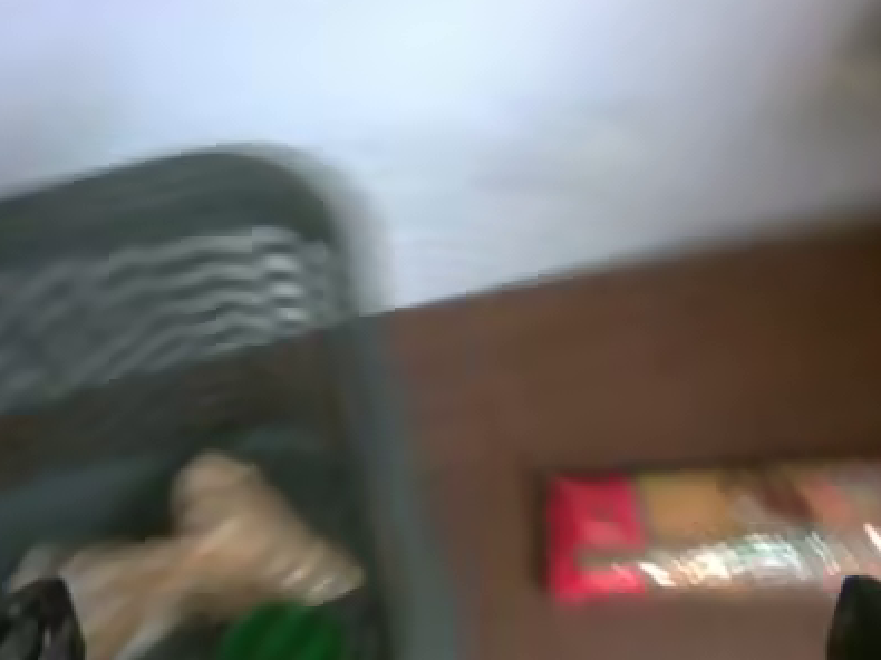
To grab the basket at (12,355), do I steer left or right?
left

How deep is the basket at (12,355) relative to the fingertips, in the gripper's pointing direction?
306mm

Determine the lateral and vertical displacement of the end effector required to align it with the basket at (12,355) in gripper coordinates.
left: 263mm and down: 106mm

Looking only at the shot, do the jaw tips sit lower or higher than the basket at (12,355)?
lower

